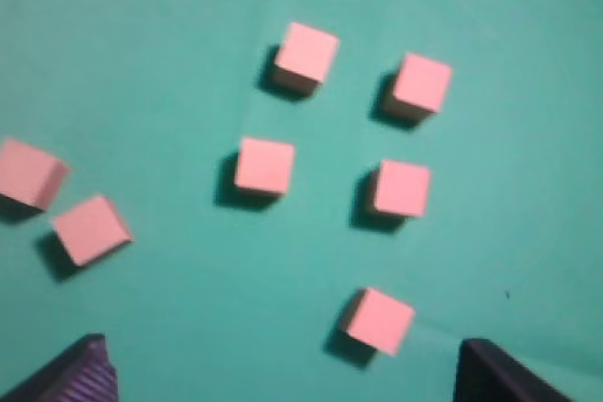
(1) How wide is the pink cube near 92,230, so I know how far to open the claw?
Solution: 1.3 in
